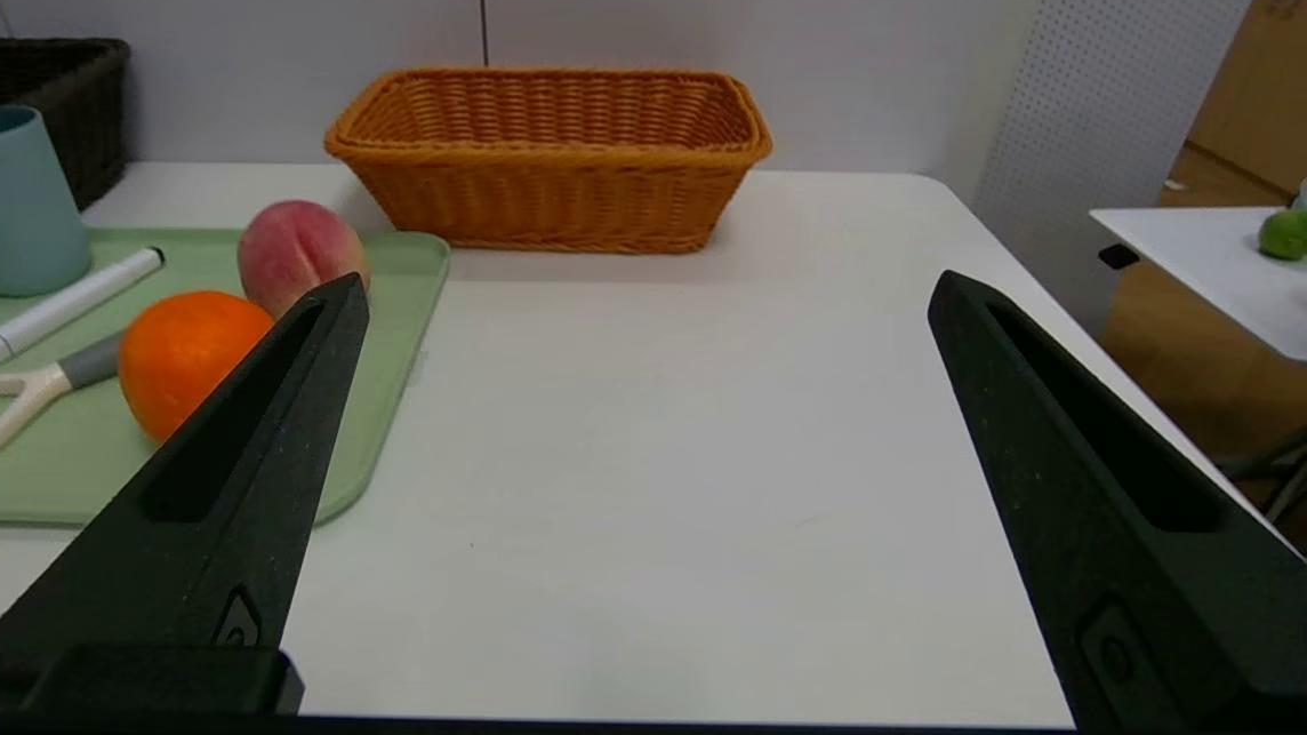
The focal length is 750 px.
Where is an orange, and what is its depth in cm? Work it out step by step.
Pixel: (192, 336)
Edge pixels: (128, 404), (229, 295)
Span in the image = sqrt((229 - 128)^2 + (404 - 295)^2) = 149 px
Actual span ≈ 6.2 cm
Depth = focal length * actual span / span in the image = 750 * 6.2 / 149 = 31.2 cm
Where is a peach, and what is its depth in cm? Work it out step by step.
Pixel: (298, 253)
Edge pixels: (240, 272), (355, 234)
Span in the image = sqrt((355 - 240)^2 + (272 - 234)^2) = 121 px
Actual span ≈ 6.6 cm
Depth = focal length * actual span / span in the image = 750 * 6.6 / 121 = 40.9 cm
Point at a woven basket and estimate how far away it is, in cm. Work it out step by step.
Pixel: (507, 159)
Edge pixels: (338, 158), (753, 163)
Span in the image = sqrt((753 - 338)^2 + (163 - 158)^2) = 415 px
Actual span ≈ 25.7 cm
Depth = focal length * actual span / span in the image = 750 * 25.7 / 415 = 46.4 cm
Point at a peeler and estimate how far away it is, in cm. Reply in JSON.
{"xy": [34, 388], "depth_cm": 37.8}
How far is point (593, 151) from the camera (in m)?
0.46
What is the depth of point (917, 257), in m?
0.53
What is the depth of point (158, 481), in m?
0.08
